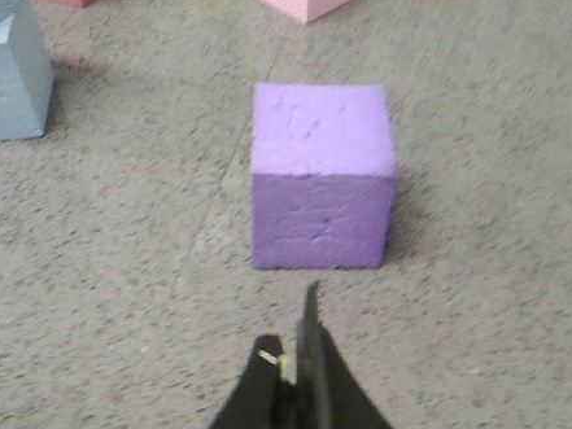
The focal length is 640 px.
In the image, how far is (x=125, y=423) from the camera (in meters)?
0.241

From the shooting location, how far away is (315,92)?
11.27 inches

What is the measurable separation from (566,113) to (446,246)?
0.134 meters

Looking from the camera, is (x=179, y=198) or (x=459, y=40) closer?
(x=179, y=198)

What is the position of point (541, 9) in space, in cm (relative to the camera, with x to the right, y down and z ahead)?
(18.0, -14.4, 45.2)

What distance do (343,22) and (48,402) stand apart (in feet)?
1.013

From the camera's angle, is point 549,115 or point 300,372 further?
point 549,115

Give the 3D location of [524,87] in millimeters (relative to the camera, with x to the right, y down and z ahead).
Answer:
(145, -77, 390)

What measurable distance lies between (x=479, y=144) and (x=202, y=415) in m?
0.210

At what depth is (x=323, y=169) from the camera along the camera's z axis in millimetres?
252

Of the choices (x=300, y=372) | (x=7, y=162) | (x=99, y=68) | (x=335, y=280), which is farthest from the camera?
(x=99, y=68)

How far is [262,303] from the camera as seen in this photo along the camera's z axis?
0.279 meters

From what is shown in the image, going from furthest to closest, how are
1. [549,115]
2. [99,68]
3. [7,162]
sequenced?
1. [99,68]
2. [549,115]
3. [7,162]

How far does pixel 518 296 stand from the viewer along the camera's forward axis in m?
0.283

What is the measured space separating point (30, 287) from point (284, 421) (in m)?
0.229

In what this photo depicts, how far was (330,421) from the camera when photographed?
0.271 ft

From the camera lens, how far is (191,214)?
31.4 centimetres

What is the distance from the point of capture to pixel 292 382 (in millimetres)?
102

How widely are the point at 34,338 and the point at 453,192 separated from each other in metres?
0.209

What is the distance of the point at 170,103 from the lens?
375 mm

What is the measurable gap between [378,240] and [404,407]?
7.0 centimetres

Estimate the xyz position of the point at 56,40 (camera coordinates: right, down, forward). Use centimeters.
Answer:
(-15.1, -11.4, 42.0)

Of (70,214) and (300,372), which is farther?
(70,214)
